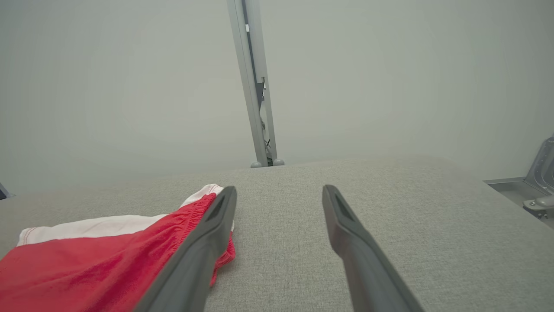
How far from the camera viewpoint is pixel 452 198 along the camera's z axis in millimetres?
283

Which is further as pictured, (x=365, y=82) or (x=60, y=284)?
(x=365, y=82)

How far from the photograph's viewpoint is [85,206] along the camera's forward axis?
360mm

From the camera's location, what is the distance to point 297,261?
0.215 metres

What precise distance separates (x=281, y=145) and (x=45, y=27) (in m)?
0.703

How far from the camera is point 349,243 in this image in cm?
7.5

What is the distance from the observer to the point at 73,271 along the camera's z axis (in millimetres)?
202

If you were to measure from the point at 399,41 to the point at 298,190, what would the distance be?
1.707ft

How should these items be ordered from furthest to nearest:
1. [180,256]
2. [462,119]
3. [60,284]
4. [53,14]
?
[462,119]
[53,14]
[60,284]
[180,256]

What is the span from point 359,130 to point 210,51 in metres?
0.488

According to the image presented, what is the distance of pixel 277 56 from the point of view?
0.573 meters

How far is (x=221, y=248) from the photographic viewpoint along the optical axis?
0.270 feet

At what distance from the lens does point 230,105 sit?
633 millimetres

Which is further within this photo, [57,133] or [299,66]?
[57,133]

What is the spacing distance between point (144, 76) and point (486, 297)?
778 mm

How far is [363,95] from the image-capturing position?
621 mm

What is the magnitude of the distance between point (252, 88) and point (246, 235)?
485 millimetres

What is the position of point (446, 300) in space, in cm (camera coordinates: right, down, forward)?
(14.1, 10.5, 17.1)

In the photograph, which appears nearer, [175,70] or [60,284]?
[60,284]

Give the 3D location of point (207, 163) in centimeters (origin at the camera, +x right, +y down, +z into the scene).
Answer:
(-23.0, -3.5, 72.4)

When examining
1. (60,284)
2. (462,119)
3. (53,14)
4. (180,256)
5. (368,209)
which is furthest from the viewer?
(462,119)

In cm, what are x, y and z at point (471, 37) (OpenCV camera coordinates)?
(52.0, -36.1, 53.8)

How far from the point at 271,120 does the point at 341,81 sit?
9.04 inches
